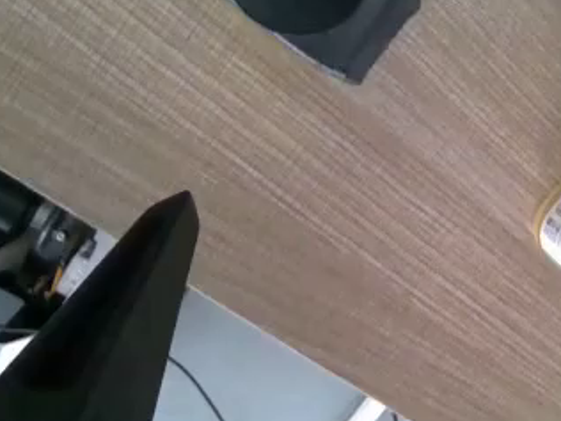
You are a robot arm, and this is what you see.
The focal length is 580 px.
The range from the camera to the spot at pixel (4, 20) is 254 millimetres.
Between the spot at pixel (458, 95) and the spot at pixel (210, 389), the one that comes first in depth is the spot at pixel (458, 95).
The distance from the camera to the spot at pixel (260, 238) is 284 millimetres.
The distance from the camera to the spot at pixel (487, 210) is 277 millimetres.
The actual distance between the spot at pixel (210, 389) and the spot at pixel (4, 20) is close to 1102 millimetres.
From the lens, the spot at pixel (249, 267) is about 289 millimetres away.
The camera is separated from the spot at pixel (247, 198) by 277 millimetres.
